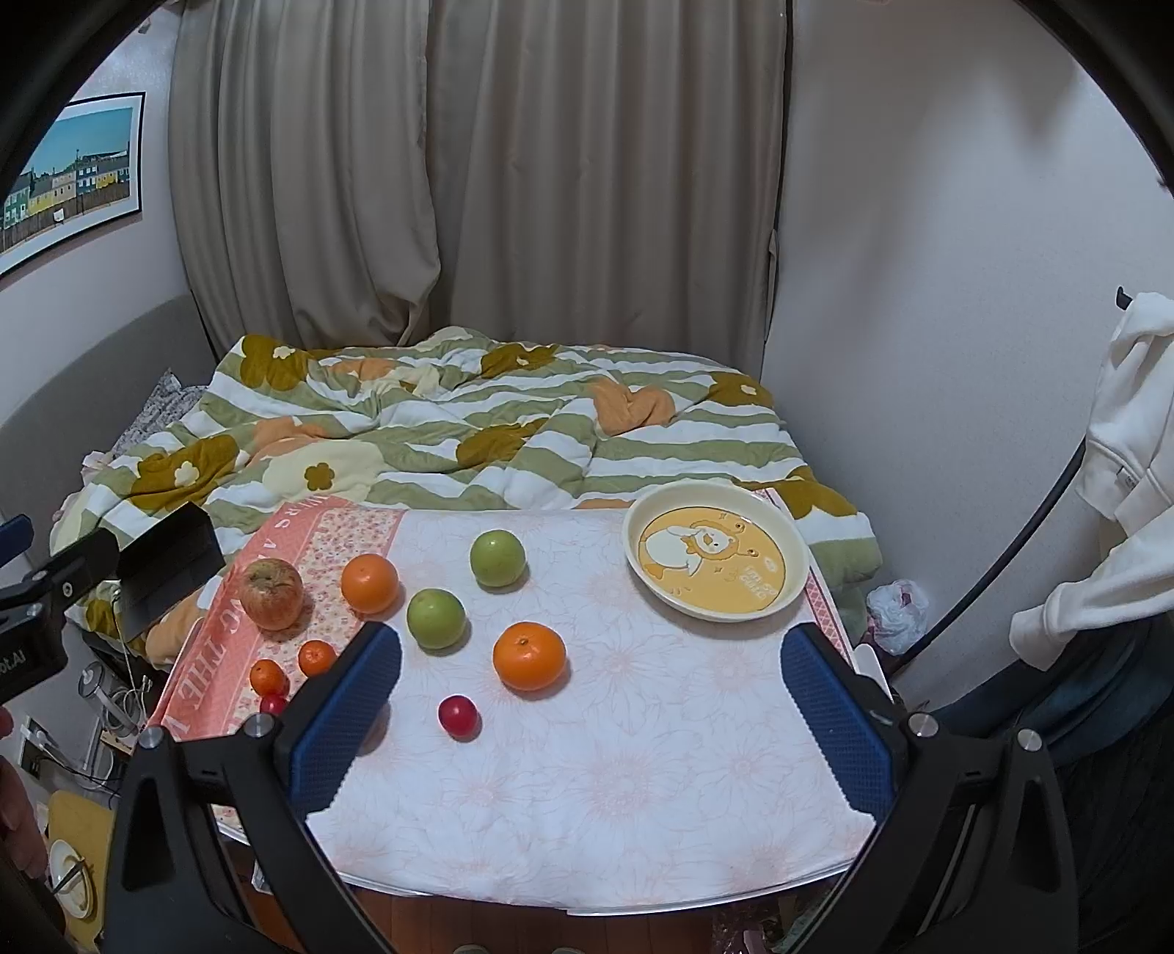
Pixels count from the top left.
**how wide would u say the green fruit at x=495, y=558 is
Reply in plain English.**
The real width of the green fruit at x=495, y=558 is roughly 2.1 inches.

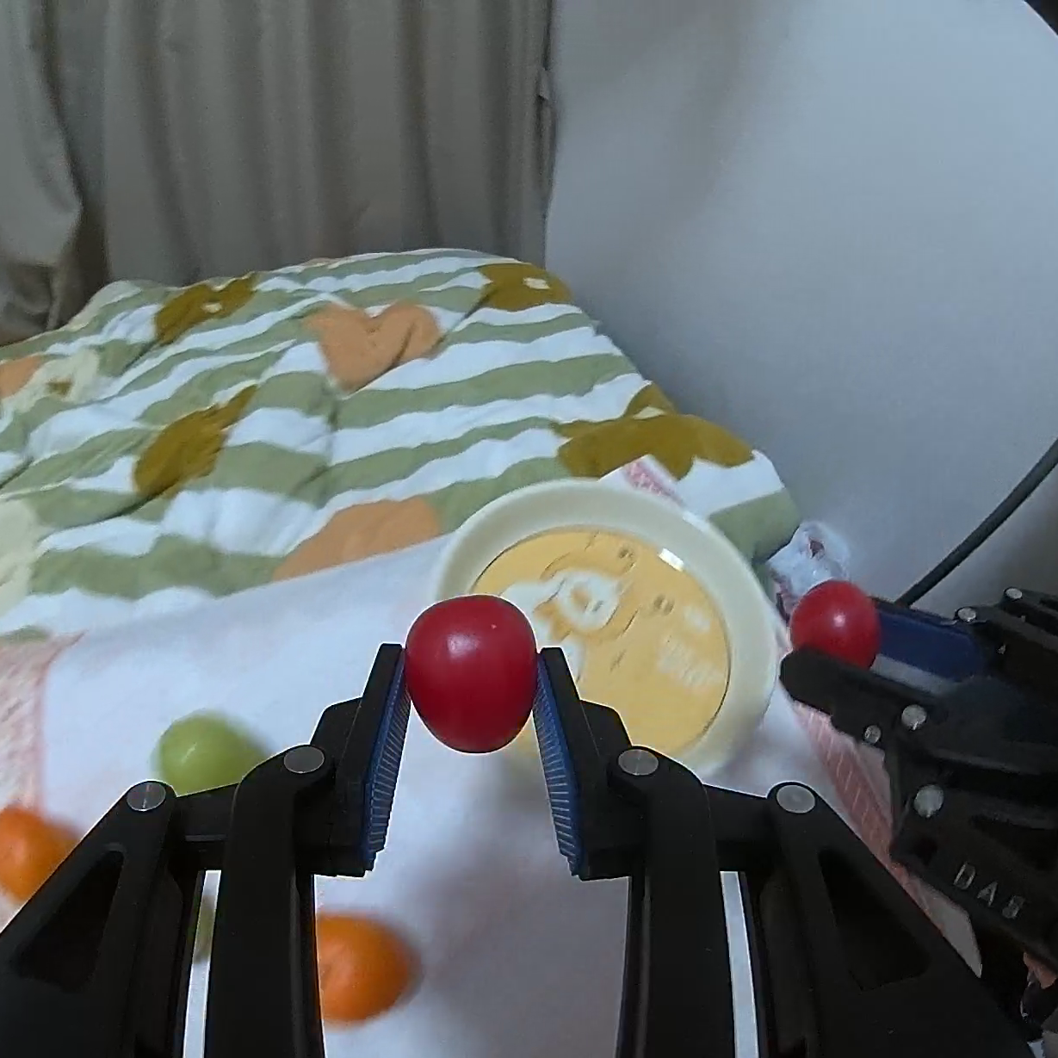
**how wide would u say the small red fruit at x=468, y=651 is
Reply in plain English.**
The real width of the small red fruit at x=468, y=651 is roughly 1.1 inches.

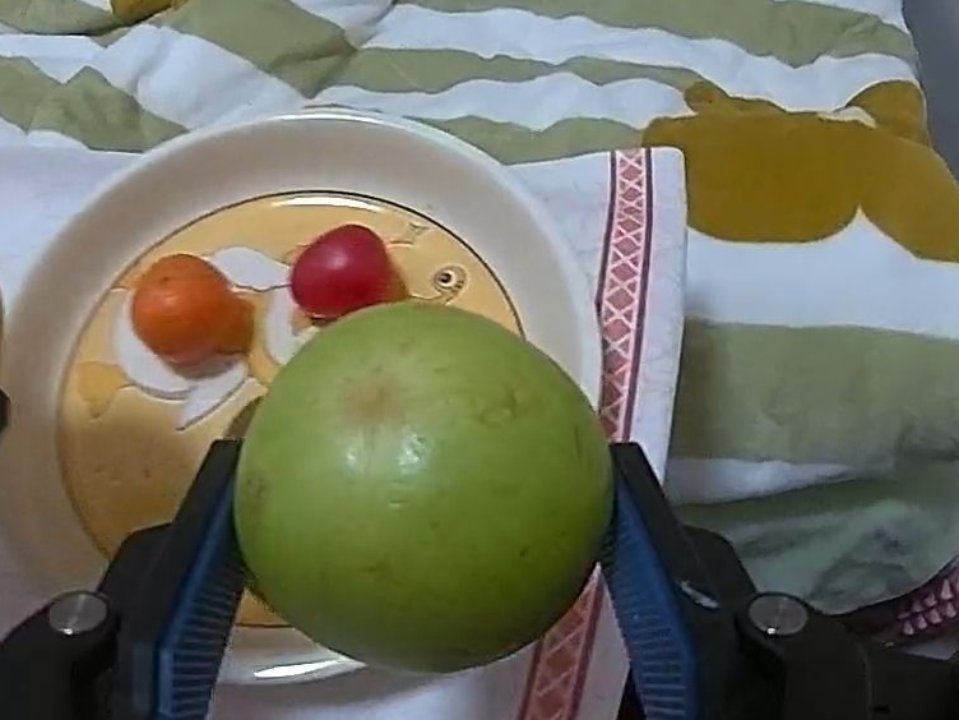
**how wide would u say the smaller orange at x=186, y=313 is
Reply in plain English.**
The real width of the smaller orange at x=186, y=313 is roughly 1.5 inches.

